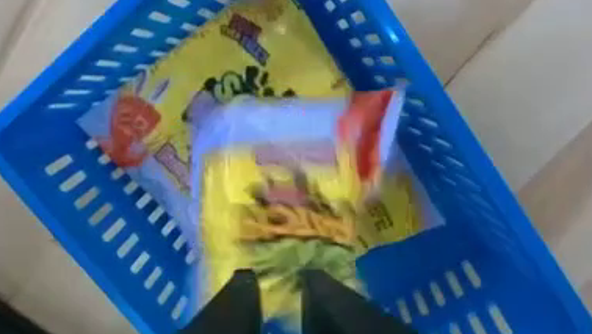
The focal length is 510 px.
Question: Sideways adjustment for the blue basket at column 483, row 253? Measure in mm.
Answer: 80 mm right.

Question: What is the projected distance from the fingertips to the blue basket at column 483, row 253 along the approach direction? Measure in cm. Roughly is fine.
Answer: Approximately 7 cm.

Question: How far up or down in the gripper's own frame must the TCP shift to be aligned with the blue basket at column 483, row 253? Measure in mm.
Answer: 25 mm down.

